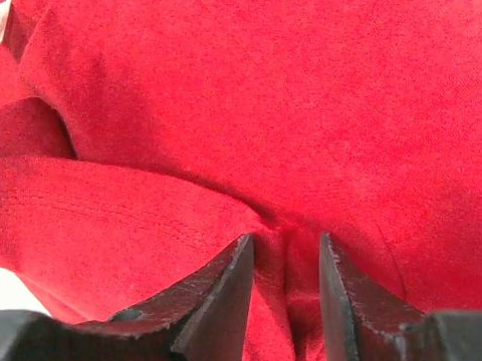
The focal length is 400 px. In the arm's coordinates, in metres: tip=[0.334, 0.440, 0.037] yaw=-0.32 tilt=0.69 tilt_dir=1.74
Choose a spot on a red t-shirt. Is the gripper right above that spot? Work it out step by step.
Red t-shirt: at (169, 105)
Spot straight below the gripper: (290, 239)
Offset right in the image ≈ -0.057 m
Offset up in the image ≈ 0.049 m
Image right, in the arm's axes = (cos(yaw), sin(yaw)) = (cos(-0.32), sin(-0.32)) = (0.949, -0.315)
Image up, in the arm's axes = (-sin(yaw), cos(yaw)) = (0.315, 0.949)
Move = offset right * image right + offset up * image up = -0.057 * (0.949, -0.315) + 0.049 * (0.315, 0.949) = (-0.039, 0.064) m
New position = tip + move = (0.334, 0.440) + (-0.039, 0.064) = (0.295, 0.504) m
Length of the move = sqrt((-0.039)^2 + 0.064^2) = 0.075 m
Lined up (within 0.02 m)? 0.075 >= 0.02, so no
